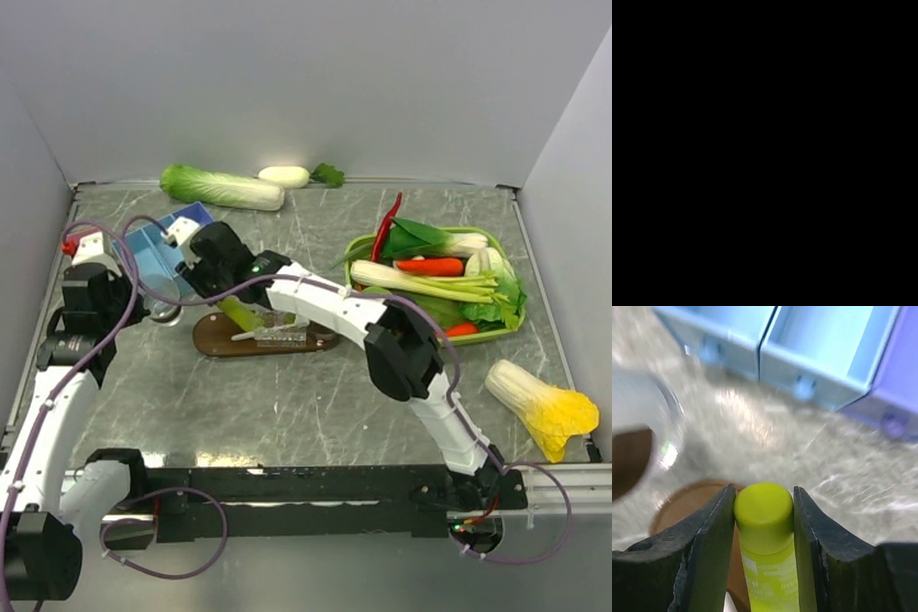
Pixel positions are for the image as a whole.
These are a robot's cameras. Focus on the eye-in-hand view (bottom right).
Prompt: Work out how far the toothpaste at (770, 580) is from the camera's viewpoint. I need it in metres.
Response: 0.151 m

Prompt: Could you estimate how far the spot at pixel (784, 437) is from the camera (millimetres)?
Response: 262 mm

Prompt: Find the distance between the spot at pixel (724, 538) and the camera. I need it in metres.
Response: 0.118 m

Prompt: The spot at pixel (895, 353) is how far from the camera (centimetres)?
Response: 26.2 cm

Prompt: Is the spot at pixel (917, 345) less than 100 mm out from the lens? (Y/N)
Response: N

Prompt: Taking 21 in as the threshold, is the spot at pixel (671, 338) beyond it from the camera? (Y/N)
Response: N

